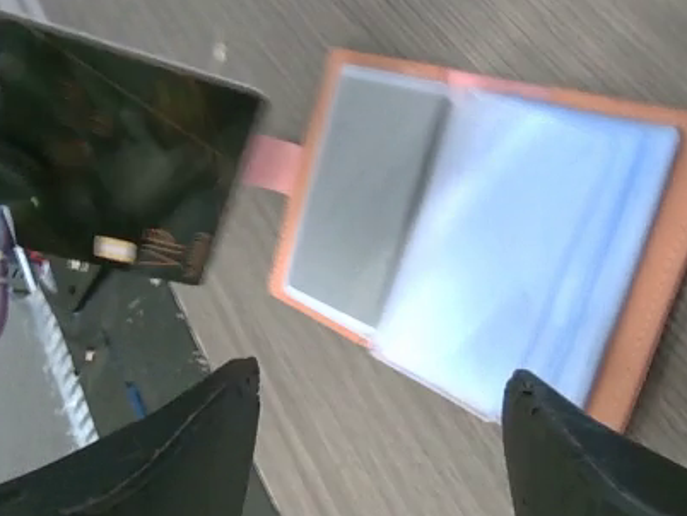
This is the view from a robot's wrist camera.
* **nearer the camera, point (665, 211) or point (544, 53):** point (665, 211)
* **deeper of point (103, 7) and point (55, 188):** point (103, 7)
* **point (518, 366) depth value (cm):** 20.0
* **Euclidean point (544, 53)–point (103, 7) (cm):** 29.8
